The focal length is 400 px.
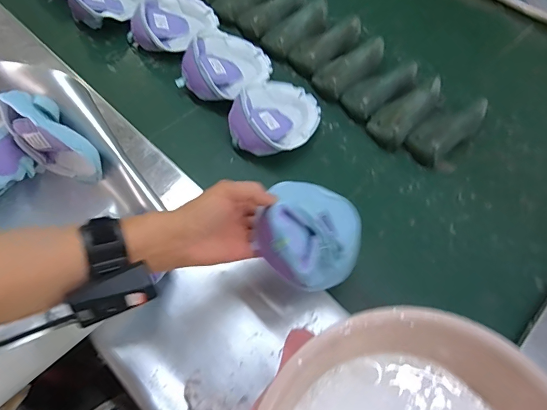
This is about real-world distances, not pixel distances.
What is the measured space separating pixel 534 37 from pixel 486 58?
148 mm

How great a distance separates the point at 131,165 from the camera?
632 millimetres

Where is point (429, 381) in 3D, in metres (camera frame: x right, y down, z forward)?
(0.169, 0.191, 0.435)

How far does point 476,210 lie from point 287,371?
0.440 meters

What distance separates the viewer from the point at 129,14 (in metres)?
0.821

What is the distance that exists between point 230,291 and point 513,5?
0.889 m

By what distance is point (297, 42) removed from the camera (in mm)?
777

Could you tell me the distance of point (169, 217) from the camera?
0.395 meters

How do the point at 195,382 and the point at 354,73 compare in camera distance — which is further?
the point at 354,73

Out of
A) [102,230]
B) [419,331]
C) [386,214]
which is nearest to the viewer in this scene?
[102,230]

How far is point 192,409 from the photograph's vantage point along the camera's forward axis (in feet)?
1.450

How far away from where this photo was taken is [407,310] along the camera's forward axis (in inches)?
15.69

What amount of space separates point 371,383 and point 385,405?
2.6 centimetres

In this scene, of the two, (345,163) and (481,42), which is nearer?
(345,163)

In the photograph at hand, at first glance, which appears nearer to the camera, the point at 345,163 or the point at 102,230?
the point at 102,230

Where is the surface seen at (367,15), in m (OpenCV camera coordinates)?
(0.205, -0.412, 0.876)

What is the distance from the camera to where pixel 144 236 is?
379 mm

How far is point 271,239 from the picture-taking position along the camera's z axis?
41.9 centimetres

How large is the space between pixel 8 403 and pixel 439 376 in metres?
0.467

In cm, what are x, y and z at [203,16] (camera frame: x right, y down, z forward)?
(-14.5, -38.8, 82.6)

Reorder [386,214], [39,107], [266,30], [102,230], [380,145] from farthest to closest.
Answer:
1. [266,30]
2. [380,145]
3. [386,214]
4. [39,107]
5. [102,230]

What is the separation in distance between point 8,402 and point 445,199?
0.646 meters

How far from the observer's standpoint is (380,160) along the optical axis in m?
0.686
